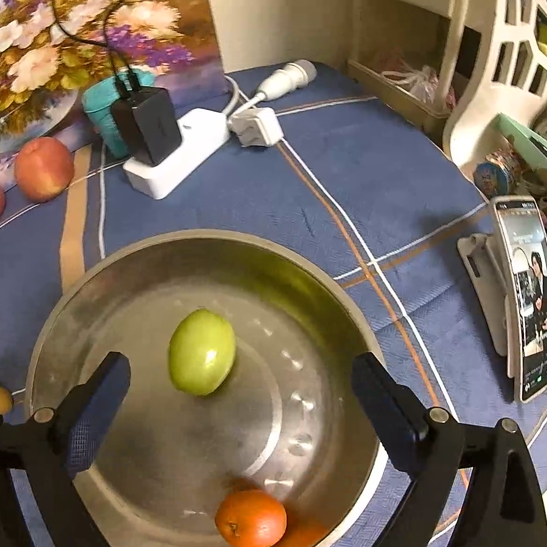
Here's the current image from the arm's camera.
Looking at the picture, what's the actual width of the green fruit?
1.6 inches

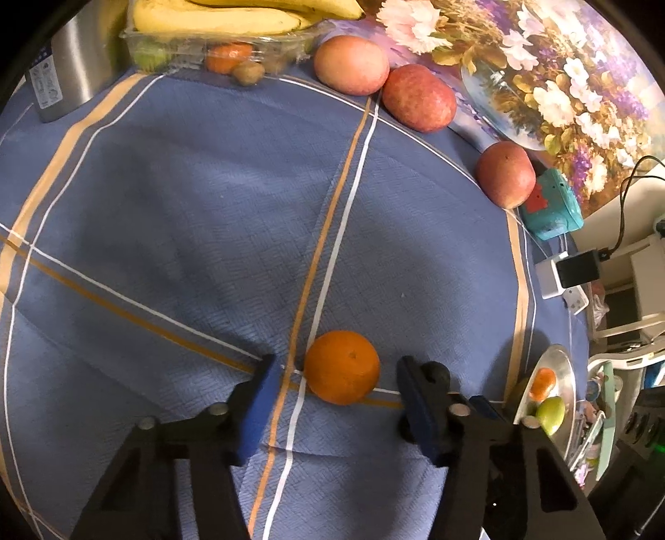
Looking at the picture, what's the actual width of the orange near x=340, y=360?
1.4 inches

